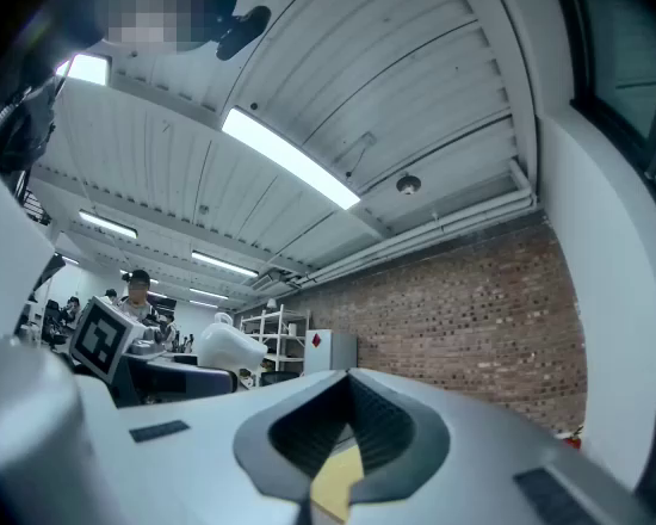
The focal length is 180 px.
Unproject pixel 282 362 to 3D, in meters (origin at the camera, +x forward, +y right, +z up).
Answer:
(3.592, -1.052, -2.157)

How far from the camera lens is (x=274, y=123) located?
1225 mm

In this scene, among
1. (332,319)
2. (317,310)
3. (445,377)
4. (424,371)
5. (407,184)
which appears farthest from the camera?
(317,310)

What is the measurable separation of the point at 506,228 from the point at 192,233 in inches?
157.84

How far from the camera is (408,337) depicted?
182.2cm

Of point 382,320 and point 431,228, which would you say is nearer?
point 431,228

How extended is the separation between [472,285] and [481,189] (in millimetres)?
1048

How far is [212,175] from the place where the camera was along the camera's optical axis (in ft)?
5.556

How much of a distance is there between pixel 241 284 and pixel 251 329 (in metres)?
1.623

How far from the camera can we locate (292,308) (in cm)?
396.9

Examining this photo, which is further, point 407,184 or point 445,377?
point 445,377

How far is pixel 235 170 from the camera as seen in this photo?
1.641m

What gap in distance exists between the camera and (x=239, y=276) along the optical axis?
4191 millimetres

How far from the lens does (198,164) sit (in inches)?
60.59

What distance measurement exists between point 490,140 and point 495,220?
79.4cm

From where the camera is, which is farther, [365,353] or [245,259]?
[245,259]

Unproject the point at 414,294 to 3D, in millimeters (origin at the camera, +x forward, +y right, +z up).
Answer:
(1955, 1021, -367)

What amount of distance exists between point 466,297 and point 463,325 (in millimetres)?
284

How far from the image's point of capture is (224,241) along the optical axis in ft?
8.929

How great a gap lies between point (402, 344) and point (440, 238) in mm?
1305

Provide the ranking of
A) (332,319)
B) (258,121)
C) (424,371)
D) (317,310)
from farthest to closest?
(317,310) → (332,319) → (424,371) → (258,121)

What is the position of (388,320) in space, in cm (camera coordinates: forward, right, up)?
(210.7, 75.3, -72.8)

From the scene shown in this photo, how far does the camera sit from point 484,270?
1419mm
